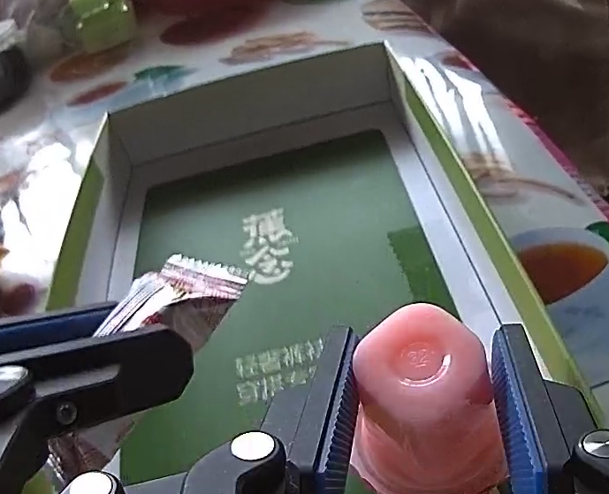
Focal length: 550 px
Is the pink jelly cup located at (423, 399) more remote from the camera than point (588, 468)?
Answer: yes
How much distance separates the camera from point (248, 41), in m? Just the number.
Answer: 0.379
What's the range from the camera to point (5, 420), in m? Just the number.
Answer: 0.080
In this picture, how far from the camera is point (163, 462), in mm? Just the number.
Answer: 158
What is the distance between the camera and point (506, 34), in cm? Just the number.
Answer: 55.1
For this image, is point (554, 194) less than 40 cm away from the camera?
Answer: yes
